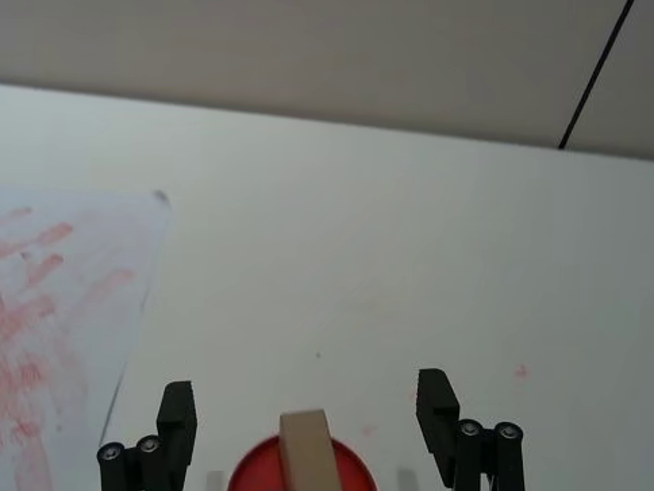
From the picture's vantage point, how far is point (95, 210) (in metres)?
0.326

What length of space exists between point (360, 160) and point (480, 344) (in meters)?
0.162

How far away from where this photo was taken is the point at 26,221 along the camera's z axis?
313 millimetres

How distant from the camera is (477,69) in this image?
417 mm

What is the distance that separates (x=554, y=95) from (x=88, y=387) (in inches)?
15.59

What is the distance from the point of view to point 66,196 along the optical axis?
32.9cm

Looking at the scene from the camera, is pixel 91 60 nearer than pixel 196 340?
No

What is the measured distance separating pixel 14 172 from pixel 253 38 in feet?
0.640

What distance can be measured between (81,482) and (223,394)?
0.073m

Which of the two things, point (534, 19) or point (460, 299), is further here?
point (534, 19)

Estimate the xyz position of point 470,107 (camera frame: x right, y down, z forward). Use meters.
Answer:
(0.117, -0.112, 0.441)

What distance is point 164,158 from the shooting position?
1.201 ft

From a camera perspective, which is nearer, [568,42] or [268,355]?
[268,355]

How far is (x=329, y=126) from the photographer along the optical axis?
419 millimetres

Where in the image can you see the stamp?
(307, 456)

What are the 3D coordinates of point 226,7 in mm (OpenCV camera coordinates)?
(-73, -173, 383)

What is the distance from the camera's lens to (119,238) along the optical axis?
0.313m

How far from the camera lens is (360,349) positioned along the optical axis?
11.23 inches
